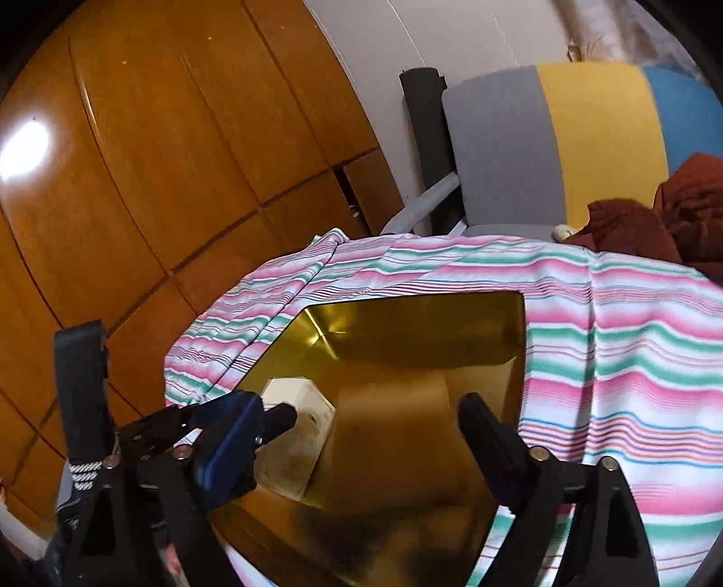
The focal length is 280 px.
<question>Estimate the camera's range to the blurred yellow-brown sponge at pixel (393, 420). Report lengths in centimeters.</question>
<answer>23.4cm.</answer>
<question>Estimate the distance between the camera and pixel (365, 150). Report lengths in centimeters.</question>
<answer>116.9cm.</answer>
<question>Does the gap between the lens and pixel (279, 137) exceed 200cm? Answer yes or no.</question>
<answer>No.</answer>
<question>Camera distance of pixel (130, 304), in centimeters?</question>
<answer>59.9cm.</answer>
<question>What's the depth of pixel (572, 379) in this frame, in centimeters?</question>
<answer>17.8cm.</answer>
<question>what depth is pixel (408, 224) at
Report lengths in centimeters.</question>
<answer>68.5cm.</answer>
<question>Distance of pixel (313, 322) from the lens, in centimeters?</question>
<answer>37.6cm.</answer>
<question>What distance is pixel (280, 310) from the camera at, in centimeters?</question>
<answer>50.7cm.</answer>
